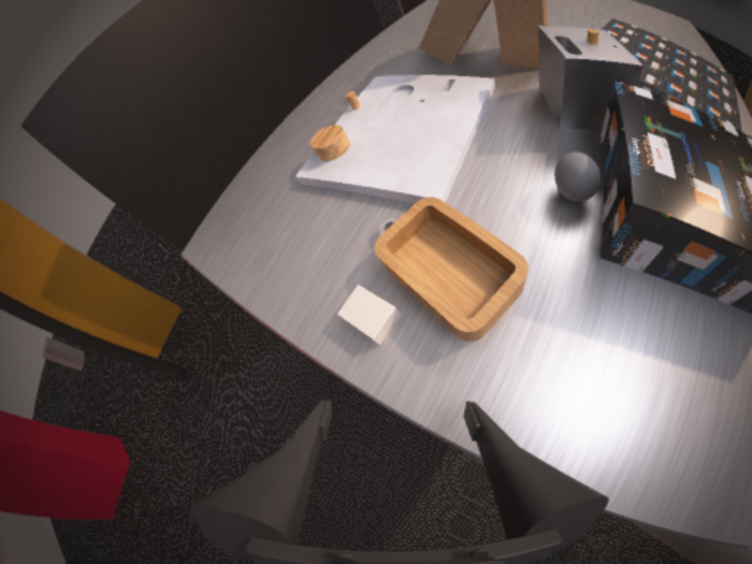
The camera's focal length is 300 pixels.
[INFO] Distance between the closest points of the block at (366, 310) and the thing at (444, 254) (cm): 1.4 cm
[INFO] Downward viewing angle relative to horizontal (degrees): 59°
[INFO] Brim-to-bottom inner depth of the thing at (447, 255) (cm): 1.6 cm
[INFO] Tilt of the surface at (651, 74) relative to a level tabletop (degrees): 0°
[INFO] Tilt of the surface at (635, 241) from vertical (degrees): 0°
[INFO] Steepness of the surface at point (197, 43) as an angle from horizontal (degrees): 90°
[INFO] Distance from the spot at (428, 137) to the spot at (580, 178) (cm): 13.0 cm
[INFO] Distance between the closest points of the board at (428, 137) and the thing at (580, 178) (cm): 7.4 cm
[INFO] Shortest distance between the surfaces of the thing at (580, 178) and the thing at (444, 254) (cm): 6.4 cm
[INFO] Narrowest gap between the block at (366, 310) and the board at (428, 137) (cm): 7.8 cm
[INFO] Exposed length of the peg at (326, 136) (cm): 1.7 cm
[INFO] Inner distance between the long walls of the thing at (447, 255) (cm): 4.1 cm
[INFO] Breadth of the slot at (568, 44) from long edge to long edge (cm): 1.4 cm
